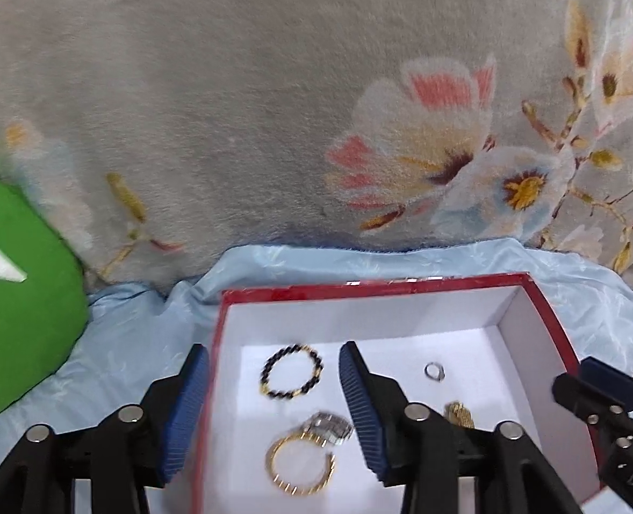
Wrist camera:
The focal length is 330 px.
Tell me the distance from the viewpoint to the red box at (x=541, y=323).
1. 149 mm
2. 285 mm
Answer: 2.
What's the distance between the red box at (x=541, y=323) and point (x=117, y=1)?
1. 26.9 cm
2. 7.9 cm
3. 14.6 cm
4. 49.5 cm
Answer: 4.
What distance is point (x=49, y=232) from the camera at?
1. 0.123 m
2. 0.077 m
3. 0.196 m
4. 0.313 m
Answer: 4.
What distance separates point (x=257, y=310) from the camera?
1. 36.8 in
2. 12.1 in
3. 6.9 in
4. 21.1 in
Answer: 2.
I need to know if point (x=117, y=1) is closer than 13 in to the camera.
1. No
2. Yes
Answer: 2.
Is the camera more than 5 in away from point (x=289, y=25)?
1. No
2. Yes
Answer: 2.
